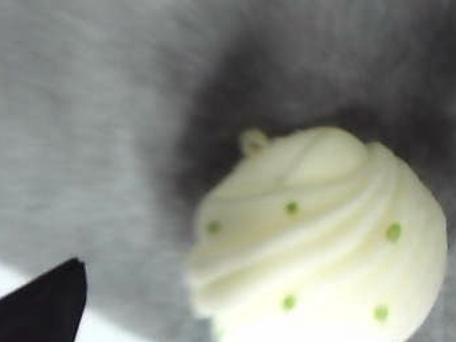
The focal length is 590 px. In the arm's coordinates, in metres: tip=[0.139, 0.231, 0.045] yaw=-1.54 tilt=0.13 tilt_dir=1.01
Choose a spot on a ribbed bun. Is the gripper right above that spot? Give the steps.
Ribbed bun: pixel (316, 252)
Spot straight below the gripper: (298, 277)
Gap right in the picture ≈ 0.004 m
Gap up in the picture ≈ 0.007 m
Picture right, in the arm's axes = (cos(yaw), sin(yaw)) = (cos(-1.54), sin(-1.54)) = (0.031, -1.000)
Picture up, in the arm's axes = (-sin(yaw), cos(yaw)) = (1.000, 0.031)
Move = gap right × picture right + gap up × picture up = 0.004 × (0.031, -1.000) + 0.007 × (1.000, 0.031) = (0.007, -0.004) m
Target = tip + move = (0.139, 0.231) + (0.007, -0.004) = (0.146, 0.227) m
Distance to move = √(0.007² + (-0.004)²) = 0.008 m
Lined up (within 0.02 m)? 0.008 < 0.02, so yes
